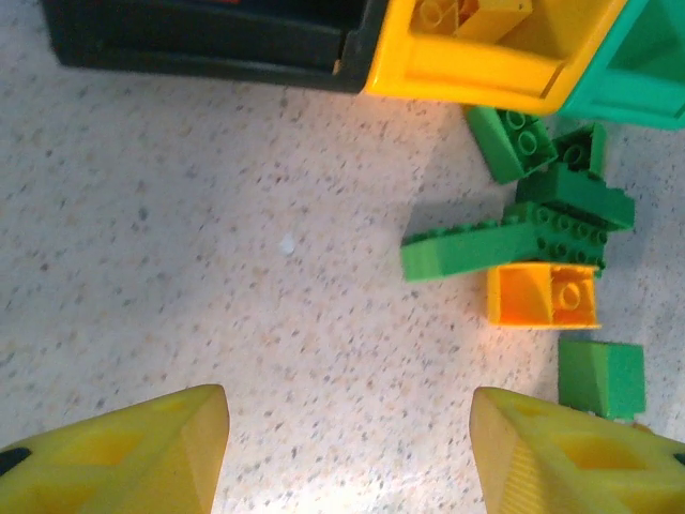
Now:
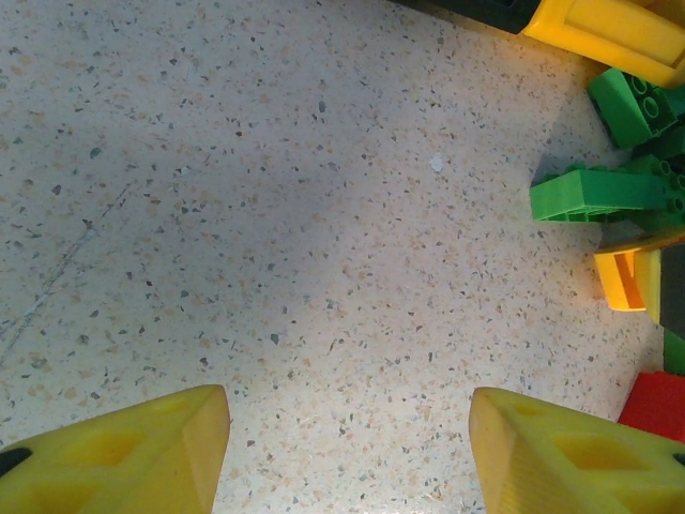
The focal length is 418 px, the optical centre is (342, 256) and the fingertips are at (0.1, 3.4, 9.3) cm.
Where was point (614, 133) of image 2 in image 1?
[493, 168]
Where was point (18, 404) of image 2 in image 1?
out of view
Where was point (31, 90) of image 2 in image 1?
out of view
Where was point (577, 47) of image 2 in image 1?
[428, 95]
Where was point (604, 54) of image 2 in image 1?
[462, 95]
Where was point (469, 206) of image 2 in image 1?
[328, 284]
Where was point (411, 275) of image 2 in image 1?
[265, 374]
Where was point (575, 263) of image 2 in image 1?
[456, 316]
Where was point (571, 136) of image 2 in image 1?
[448, 177]
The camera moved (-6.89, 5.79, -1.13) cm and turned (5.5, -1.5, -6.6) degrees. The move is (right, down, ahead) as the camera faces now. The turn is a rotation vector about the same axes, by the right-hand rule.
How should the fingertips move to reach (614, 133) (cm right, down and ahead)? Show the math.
Match in image 1: (493, 168)
Lens distortion: small
With the camera's turn undone = (493, 168) rotated by (-5.5, 1.5, 6.6) degrees = (510, 227)
Shift in x = 510 - 614 = -104 px
Pixels from centre = 510 - 342 = 168 px
Depth = (focal length * move right - pixels from centre * move ahead) / shift = (418 * (-6.89) - 168 * (-1.13)) / (-104) = (-2880.02 - (-189.84)) / (-104) = -2690.18 / (-104) = 25.9 cm
Right of the camera ~ 17.1 cm
Down from the camera ~ -7.7 cm
From the fingertips = (right, down, depth) - fingertips = (17.1, -7.7, 25.9) - (0.1, 3.4, 9.3) = (17.0, -11.1, 16.6) cm
Between the fingers? no
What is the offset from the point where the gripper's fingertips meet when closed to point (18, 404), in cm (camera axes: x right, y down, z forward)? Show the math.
Match in image 1: out of view, so can't triangulate
Depth by eye ~ 13.3 cm
Right of the camera = (x - centre x) * depth / focal length = (18 - 342) * 13.3 / 418 = -10.3 cm
Down from the camera = (y - centre y) * depth / focal length = (404 - 256) * 13.3 / 418 = 4.7 cm
From the fingertips = (right, down, depth) - fingertips = (-10.3, 4.7, 13.3) - (0.1, 3.4, 9.3) = (-10.4, 1.3, 4.0) cm
Between the fingers? no
